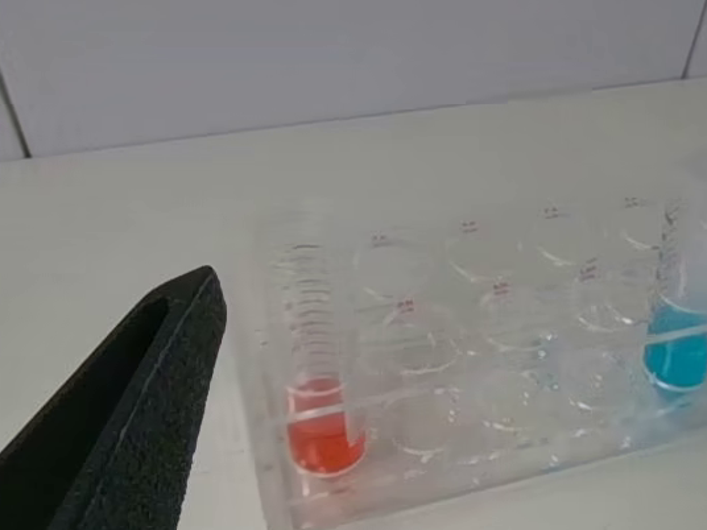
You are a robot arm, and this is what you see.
**Are the camera and the spot at (321, 168) separated by more than 10 inches?**
Yes.

**Tell me how far it is between the spot at (466, 52) and the spot at (53, 65). Report lengths in inches.**
8.6 inches.

**What's the camera's distance to the spot at (455, 505), in inches?**
13.5 inches.

**From where this photo was taken, how far away is the spot at (434, 451), in inches?**
14.1 inches.

**Guess how far the spot at (466, 52) is from the lens. Report lengths in inches.**
19.8 inches.

